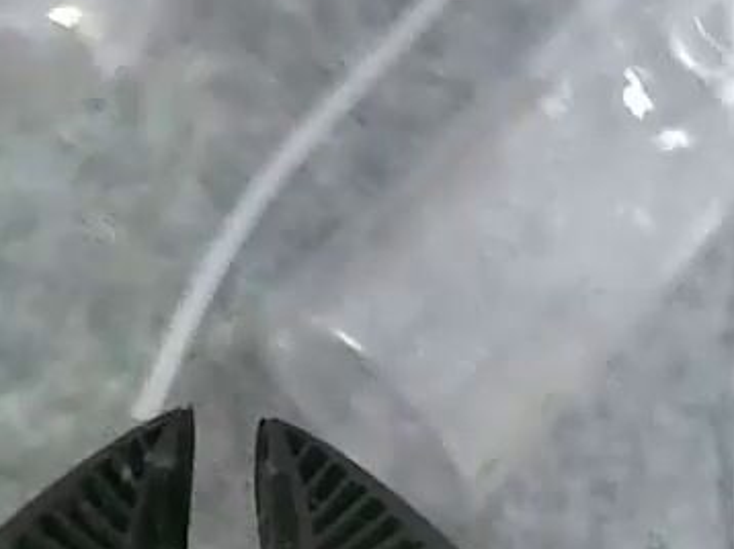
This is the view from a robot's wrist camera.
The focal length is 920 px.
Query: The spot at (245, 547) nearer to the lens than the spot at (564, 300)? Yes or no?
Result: Yes.
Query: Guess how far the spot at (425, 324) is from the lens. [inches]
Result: 6.3 in.
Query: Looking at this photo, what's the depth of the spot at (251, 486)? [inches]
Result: 5.7 in.
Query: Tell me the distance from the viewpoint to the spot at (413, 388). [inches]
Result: 6.2 in.
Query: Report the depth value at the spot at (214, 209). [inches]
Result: 5.9 in.
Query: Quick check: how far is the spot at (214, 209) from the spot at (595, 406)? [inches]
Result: 3.1 in.
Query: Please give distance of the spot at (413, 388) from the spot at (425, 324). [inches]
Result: 0.4 in.
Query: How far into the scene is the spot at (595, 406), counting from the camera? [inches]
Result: 6.7 in.
